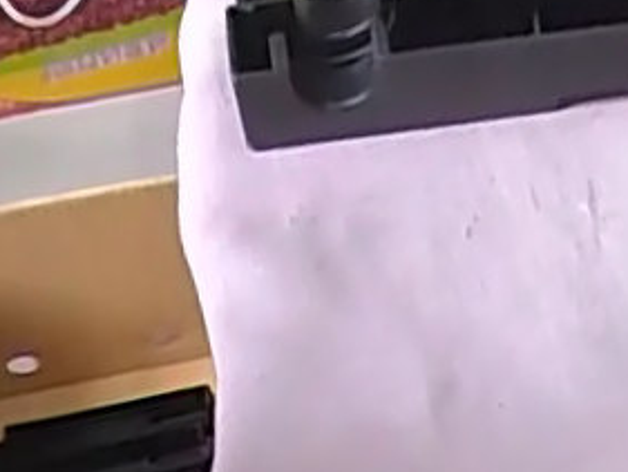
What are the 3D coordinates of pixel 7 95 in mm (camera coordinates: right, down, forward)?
(-237, -110, 1092)

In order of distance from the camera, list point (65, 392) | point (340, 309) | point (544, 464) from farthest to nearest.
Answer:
point (65, 392) → point (340, 309) → point (544, 464)

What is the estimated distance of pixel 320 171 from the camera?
34.7 centimetres

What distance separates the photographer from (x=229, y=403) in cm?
30.9

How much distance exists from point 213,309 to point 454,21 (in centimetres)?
9.0

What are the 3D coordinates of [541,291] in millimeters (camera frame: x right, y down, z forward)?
(52, 13, 317)

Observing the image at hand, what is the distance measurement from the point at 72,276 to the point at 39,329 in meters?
0.060

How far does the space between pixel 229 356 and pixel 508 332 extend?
63mm

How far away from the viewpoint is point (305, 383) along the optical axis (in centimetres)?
30.9

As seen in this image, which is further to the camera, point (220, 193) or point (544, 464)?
point (220, 193)

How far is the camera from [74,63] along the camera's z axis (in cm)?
107.8

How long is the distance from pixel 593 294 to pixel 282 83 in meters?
0.089

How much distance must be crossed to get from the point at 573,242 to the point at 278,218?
71mm

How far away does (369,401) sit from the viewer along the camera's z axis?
0.305 meters

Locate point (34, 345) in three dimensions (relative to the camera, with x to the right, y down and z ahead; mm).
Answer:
(-176, 69, 902)

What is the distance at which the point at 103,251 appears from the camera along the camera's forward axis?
83.6 centimetres

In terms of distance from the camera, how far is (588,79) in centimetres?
34.6

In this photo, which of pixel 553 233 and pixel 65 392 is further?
pixel 65 392

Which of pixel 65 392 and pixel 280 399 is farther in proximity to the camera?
pixel 65 392

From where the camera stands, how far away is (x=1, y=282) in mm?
843

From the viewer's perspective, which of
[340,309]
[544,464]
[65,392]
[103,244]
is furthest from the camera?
[65,392]

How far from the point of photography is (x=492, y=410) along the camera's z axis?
300 mm

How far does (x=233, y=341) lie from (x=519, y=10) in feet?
0.356
